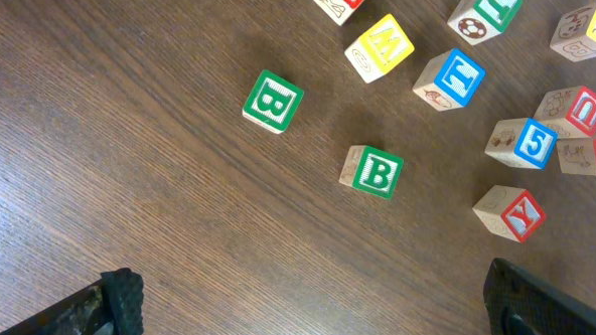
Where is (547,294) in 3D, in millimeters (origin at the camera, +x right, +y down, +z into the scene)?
(55, 28, 70)

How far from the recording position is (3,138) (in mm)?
210

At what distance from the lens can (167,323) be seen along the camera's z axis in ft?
0.763

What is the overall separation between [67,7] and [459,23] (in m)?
0.273

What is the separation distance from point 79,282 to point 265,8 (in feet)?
0.749

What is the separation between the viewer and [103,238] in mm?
223

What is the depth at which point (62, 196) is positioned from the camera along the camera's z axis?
0.217 m

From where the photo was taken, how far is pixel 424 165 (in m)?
0.257

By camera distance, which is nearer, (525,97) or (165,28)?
(165,28)

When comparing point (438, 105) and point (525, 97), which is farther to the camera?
point (525, 97)

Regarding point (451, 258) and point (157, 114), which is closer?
point (157, 114)

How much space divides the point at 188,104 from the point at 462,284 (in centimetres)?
25.9

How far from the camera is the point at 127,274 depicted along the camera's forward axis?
0.287 ft

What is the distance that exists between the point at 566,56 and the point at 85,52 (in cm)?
37.2

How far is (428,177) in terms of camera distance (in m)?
0.258

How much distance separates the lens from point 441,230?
10.34 inches

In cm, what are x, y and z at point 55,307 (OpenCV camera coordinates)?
(-5.2, 3.0, 7.1)

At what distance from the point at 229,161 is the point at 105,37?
0.114m

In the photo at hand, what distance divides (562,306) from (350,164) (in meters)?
0.172

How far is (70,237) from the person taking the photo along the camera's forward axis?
219mm

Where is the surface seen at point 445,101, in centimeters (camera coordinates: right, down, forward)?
(10.7, -4.8, 23.3)
